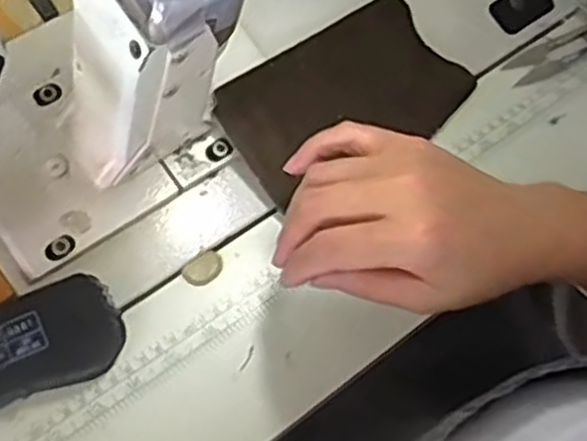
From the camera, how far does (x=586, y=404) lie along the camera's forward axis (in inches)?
13.21

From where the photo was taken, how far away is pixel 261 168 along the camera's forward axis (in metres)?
0.472

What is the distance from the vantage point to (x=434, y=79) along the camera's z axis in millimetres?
541

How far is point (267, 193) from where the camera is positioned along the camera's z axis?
1.566 ft

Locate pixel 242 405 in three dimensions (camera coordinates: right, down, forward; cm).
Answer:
(-2.9, 10.4, 43.8)

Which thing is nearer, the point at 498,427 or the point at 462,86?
the point at 498,427

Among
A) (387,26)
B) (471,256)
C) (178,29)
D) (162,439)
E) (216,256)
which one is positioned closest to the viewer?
(178,29)

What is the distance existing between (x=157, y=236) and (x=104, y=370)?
0.085 m

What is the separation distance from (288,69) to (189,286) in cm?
15.3

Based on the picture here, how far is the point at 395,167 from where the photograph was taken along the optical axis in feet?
1.231

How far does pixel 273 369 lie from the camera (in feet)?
1.469

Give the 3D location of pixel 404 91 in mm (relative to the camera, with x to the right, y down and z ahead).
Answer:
(75, -87, 530)

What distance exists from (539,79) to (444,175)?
0.219 metres

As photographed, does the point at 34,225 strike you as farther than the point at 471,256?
Yes

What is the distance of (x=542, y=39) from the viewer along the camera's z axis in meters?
0.574

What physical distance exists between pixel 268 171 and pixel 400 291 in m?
0.128

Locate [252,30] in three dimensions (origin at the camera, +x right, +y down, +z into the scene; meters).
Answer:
(-0.027, -0.125, 0.512)

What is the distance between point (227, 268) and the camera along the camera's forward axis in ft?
1.534

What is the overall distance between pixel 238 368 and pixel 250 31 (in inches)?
8.63

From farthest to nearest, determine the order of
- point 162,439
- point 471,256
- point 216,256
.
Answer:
point 216,256 > point 162,439 > point 471,256

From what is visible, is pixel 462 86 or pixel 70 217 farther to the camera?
pixel 462 86

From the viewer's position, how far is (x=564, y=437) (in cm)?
32.4

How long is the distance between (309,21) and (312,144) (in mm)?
154
